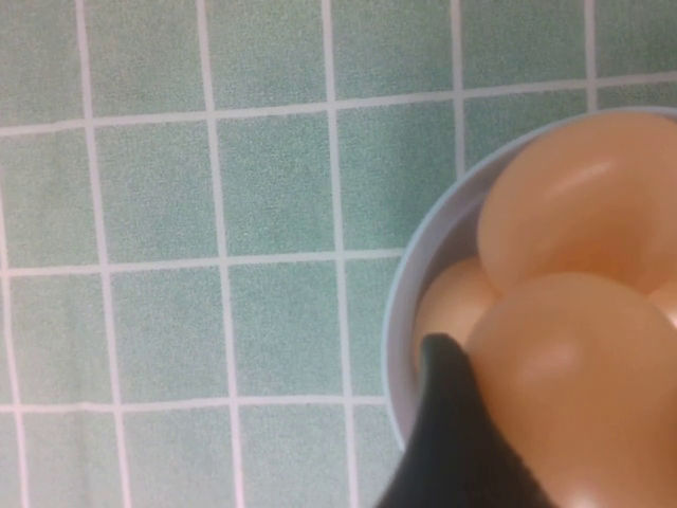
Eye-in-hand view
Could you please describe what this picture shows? The picture shows a pale round bowl holding smooth, orange-brown objects that look like eggs, resting on a green cloth with a grid of white lines.
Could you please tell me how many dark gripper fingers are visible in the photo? Just one.
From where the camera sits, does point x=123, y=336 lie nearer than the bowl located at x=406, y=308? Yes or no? no
